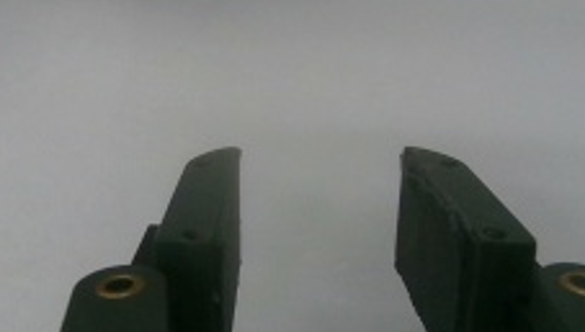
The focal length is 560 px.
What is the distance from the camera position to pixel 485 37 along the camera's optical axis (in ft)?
0.582

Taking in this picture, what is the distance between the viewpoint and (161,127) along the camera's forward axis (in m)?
0.178

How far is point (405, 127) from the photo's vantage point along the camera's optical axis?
0.161 m

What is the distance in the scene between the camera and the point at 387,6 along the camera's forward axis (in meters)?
0.196

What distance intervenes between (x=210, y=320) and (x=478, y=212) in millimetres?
40

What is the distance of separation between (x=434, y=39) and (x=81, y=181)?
0.120 metres

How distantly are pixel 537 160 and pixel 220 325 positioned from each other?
0.342ft

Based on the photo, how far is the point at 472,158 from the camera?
0.494ft

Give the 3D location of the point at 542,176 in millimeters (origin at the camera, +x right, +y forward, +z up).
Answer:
(63, 144, -3)

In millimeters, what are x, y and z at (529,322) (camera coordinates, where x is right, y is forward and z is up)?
(30, 72, -20)

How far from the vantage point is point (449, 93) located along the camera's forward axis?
6.53 inches

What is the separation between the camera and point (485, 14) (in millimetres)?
184

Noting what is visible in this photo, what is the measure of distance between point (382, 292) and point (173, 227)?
69 mm

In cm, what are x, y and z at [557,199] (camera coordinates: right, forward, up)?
(6.4, 13.9, -0.8)

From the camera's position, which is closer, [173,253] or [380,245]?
[173,253]

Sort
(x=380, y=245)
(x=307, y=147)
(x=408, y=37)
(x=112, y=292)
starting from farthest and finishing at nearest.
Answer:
(x=408, y=37)
(x=307, y=147)
(x=380, y=245)
(x=112, y=292)

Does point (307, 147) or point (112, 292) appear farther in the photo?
point (307, 147)

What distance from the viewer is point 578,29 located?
17.3cm

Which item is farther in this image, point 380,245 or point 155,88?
point 155,88

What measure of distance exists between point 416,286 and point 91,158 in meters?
0.119

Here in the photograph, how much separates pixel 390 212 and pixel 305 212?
2.2cm

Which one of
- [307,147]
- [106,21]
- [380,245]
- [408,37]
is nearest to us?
[380,245]

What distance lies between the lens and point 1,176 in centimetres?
17.7
